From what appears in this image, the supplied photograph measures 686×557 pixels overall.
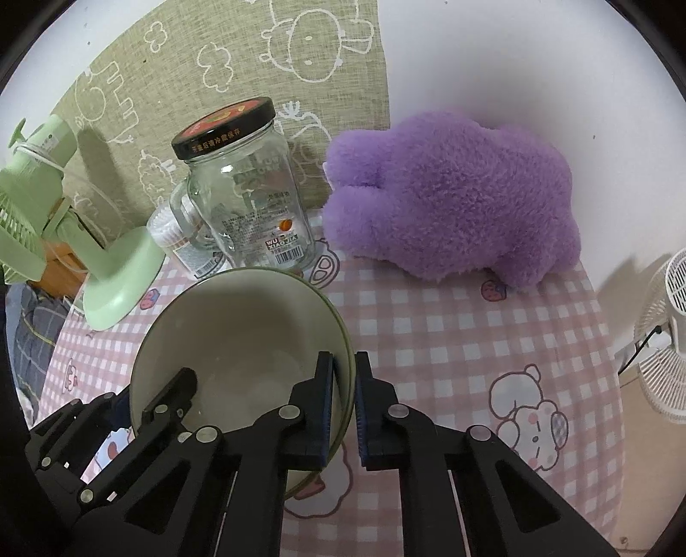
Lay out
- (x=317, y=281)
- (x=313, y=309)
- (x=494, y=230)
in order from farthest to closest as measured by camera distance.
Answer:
(x=317, y=281) > (x=494, y=230) > (x=313, y=309)

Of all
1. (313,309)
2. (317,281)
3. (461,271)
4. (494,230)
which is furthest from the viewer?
(317,281)

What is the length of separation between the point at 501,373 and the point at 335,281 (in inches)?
5.73

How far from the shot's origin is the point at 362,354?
0.364 feet

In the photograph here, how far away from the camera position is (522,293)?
18.1cm

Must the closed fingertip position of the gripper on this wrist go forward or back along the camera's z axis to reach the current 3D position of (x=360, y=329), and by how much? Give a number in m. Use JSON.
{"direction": "forward", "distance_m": 0.058}

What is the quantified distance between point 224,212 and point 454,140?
0.163m

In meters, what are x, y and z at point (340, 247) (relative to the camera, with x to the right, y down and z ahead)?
(-0.001, -0.036, 0.206)

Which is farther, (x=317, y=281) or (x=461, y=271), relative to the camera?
(x=317, y=281)

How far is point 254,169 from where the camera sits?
0.474 feet

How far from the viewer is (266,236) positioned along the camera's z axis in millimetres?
178

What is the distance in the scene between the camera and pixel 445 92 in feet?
0.525

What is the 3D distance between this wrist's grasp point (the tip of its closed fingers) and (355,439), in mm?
55

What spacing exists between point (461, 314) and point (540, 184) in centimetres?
11.6

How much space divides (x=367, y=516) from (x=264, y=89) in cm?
32.7

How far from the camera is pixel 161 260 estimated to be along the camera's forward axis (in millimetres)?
269

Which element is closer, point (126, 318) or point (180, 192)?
point (180, 192)

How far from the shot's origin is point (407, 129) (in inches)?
6.52

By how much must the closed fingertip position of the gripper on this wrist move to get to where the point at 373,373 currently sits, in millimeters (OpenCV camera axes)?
(20, 16, 38)

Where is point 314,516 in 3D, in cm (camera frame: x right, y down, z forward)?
(-1.6, 13.6, 11.8)

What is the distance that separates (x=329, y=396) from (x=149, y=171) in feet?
1.114

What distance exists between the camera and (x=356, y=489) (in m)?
0.126

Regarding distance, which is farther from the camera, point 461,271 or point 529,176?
point 461,271

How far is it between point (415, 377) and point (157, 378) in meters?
0.160

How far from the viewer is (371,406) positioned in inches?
3.28

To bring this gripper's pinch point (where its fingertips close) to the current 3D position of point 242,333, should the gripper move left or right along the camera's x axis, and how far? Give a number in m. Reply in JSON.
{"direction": "left", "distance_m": 0.064}

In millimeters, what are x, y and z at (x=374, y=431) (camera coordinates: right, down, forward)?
(10, 42, 73)
